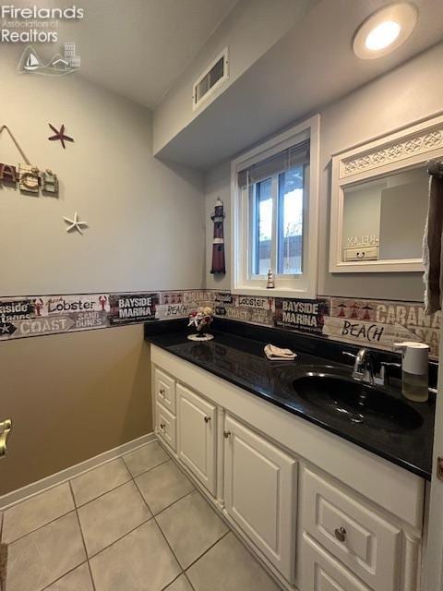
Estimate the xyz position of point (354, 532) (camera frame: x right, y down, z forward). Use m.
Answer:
(0.41, 0.73, 0.73)

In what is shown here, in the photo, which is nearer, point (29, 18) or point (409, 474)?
point (409, 474)

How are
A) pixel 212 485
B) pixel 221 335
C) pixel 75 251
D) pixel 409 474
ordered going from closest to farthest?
pixel 409 474
pixel 212 485
pixel 75 251
pixel 221 335

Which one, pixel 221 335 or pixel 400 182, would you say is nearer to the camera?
pixel 400 182

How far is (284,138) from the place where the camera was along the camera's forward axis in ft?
4.90

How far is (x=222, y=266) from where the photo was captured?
198 centimetres

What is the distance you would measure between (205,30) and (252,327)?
5.63ft

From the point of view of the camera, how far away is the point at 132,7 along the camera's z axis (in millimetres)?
1131

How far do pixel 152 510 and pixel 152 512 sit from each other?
0.04ft

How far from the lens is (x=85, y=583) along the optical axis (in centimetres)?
101

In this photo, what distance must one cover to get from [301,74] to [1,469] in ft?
8.41

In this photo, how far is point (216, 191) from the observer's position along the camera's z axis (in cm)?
203

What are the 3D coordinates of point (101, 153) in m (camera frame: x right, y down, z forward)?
(-0.81, -0.95, 1.60)

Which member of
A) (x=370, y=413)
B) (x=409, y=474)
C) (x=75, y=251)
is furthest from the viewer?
(x=75, y=251)

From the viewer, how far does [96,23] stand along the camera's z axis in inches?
47.1

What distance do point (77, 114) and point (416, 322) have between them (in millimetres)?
2225

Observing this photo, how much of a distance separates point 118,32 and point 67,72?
0.45m

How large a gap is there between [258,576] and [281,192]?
2.05 meters

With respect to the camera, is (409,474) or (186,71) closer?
(409,474)

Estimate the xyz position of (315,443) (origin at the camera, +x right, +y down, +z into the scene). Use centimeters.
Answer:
(32, 51, 82)

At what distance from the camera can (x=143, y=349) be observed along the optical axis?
1843mm

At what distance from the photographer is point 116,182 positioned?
167 centimetres

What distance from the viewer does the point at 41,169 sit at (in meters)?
1.39
